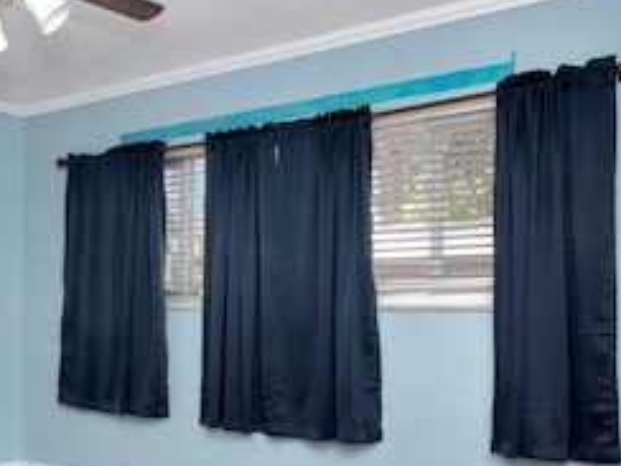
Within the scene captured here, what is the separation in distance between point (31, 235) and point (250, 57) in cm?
198

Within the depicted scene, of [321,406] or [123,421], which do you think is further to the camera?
[123,421]

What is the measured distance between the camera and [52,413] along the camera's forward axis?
16.3 feet

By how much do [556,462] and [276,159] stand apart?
1965mm

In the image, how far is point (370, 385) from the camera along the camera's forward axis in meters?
3.76

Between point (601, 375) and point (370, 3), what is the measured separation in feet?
6.14

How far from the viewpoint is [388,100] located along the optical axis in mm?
3930

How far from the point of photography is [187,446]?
14.4ft

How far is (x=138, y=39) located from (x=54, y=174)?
4.78 ft

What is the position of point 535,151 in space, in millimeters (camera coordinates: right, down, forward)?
(904, -311, 3462)

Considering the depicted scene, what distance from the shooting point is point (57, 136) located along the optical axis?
17.1 feet

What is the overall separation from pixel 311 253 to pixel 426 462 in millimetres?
1143

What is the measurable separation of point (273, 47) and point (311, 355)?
5.24 feet

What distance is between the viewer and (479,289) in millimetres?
3613

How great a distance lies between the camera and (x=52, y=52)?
4.25 m

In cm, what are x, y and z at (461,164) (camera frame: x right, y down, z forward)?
(66, -29, 374)

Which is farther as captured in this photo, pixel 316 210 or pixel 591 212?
pixel 316 210

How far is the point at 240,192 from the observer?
14.0 feet

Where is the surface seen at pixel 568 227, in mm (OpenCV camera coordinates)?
(1025, -2, 3379)

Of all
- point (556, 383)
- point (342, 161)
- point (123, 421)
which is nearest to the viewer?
point (556, 383)

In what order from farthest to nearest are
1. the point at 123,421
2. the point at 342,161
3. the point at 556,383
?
the point at 123,421 → the point at 342,161 → the point at 556,383

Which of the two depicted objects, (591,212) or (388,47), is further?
(388,47)

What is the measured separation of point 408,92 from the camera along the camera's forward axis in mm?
3875
